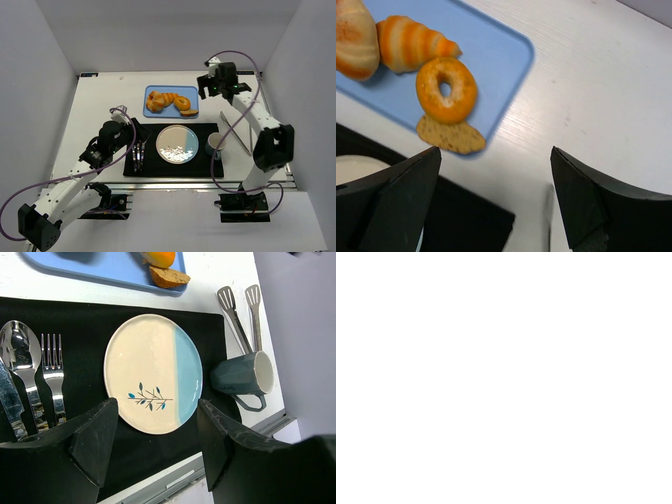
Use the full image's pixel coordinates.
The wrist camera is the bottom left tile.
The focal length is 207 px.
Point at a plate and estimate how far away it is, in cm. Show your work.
Position in the image: (152, 368)
Endpoints: (153, 314), (153, 434)
Span in the image = 434 - 314 = 120 px
Physical span: about 20.8 cm
Distance = focal length * physical span / span in the image = 207 * 20.8 / 120 = 35.9 cm
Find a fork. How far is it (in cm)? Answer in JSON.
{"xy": [52, 373], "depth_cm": 26.3}
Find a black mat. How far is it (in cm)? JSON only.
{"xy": [79, 315], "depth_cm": 29.6}
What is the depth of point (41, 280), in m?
0.281
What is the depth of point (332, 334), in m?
0.611
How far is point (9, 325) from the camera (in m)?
0.227
